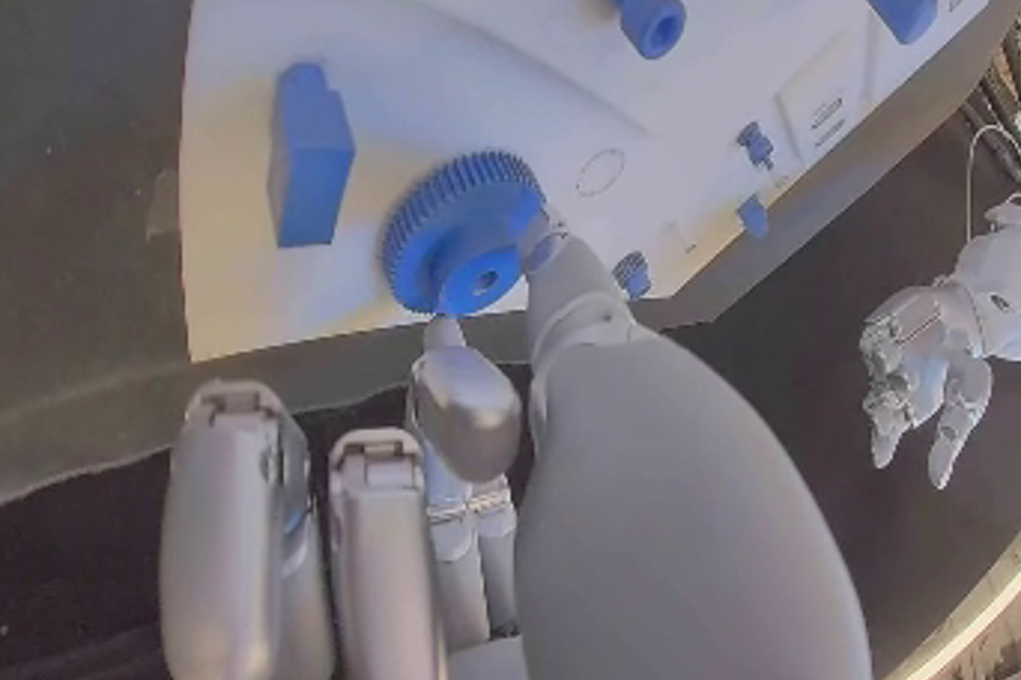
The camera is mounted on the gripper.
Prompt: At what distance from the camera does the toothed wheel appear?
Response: 11.8 cm.

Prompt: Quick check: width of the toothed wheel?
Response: 5.7 cm.

